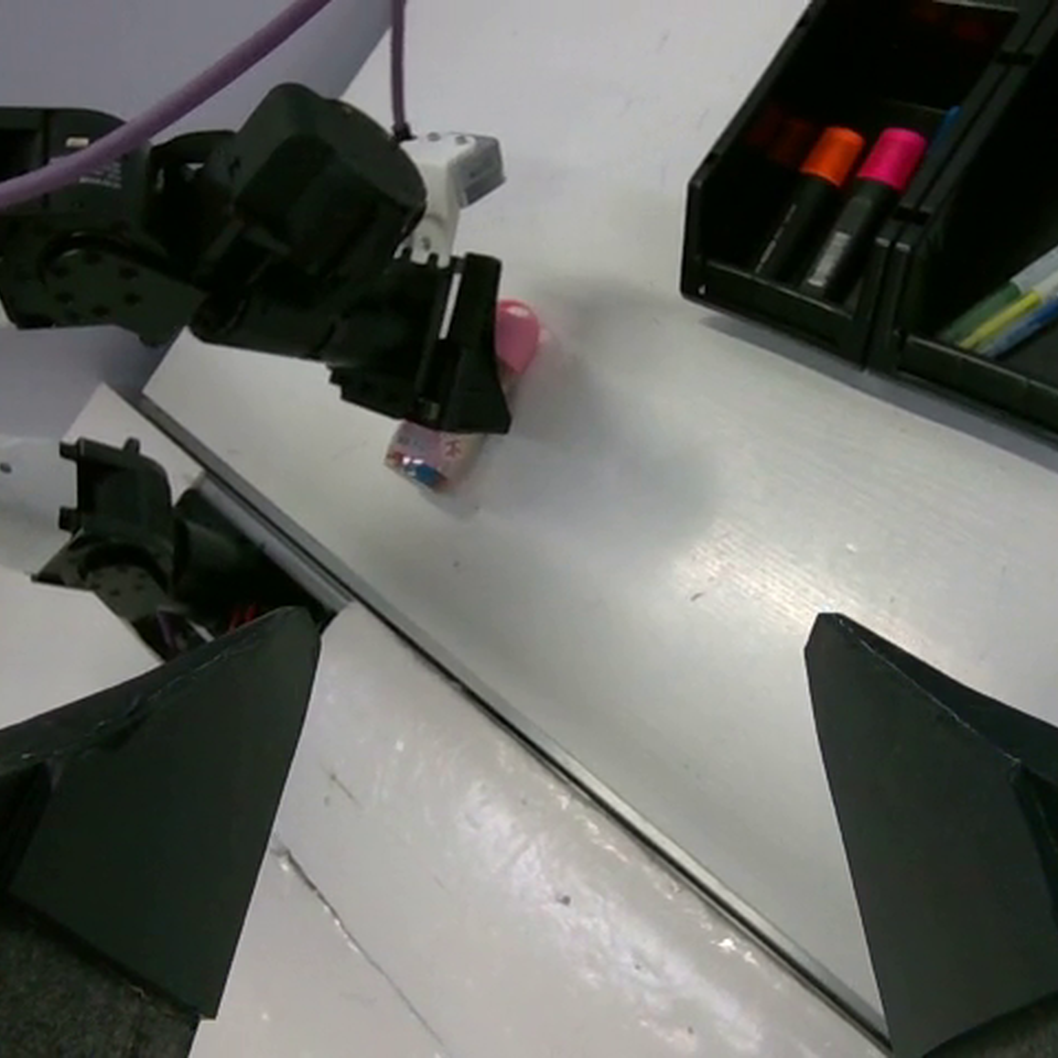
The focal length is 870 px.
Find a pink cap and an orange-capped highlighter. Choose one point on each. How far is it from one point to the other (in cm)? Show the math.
Pink cap: pixel (891, 164), depth ≈ 47.3 cm
Orange-capped highlighter: pixel (823, 175), depth ≈ 49.0 cm
Offset across the image ≈ 3.3 cm
Depth offset = 49.0 − 47.3 = 1.7 cm
Distance = √(offset across the image² + depth offset²) = √(3.3² + 1.7²) = 3.7 cm
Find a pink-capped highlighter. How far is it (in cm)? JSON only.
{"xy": [430, 457], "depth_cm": 53.3}
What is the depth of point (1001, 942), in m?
0.079
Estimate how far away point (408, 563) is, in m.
0.557
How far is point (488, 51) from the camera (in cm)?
68.7
